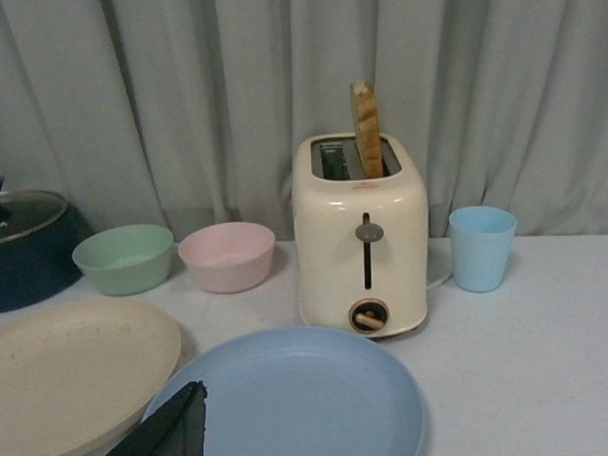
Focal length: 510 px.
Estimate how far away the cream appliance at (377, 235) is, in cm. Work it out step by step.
Actual size ~ 12.3 cm
Opposite edges: (295, 235), (426, 235)
Apparent size = 426 - 295 = 131 px
Depth = focal length * actual size / apparent size = 510 * 12.3 / 131 = 47.9 cm
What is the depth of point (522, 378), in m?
0.473
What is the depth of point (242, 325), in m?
0.554
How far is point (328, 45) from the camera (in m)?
0.561
